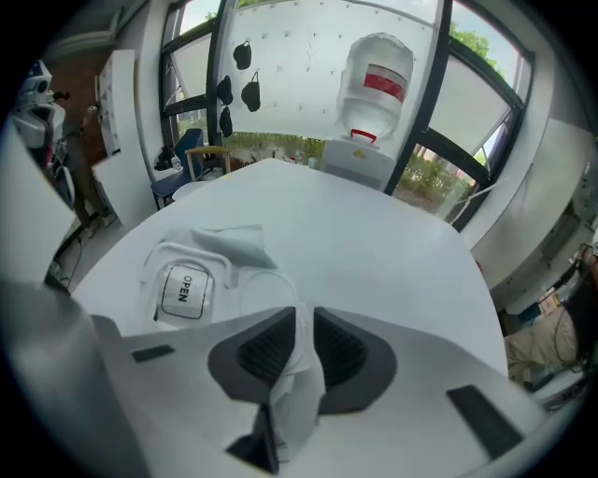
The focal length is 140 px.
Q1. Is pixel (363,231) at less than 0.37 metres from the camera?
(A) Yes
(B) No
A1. A

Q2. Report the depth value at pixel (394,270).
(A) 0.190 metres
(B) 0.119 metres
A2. A

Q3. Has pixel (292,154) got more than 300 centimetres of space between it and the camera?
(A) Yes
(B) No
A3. B

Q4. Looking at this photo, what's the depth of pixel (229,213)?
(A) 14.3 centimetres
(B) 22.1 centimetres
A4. B

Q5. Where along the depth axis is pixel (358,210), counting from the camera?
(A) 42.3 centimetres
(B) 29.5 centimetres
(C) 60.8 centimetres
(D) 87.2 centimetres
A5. B

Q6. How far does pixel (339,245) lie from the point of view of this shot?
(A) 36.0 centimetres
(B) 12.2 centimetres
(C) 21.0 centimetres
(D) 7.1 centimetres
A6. C

